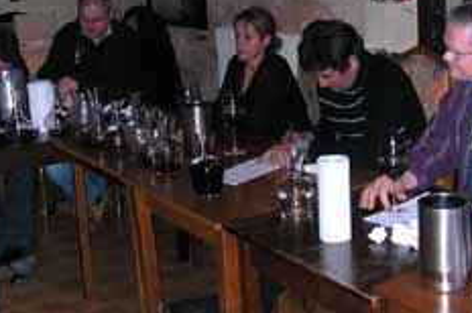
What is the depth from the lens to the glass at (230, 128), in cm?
339.8
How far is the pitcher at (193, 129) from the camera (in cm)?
344.8
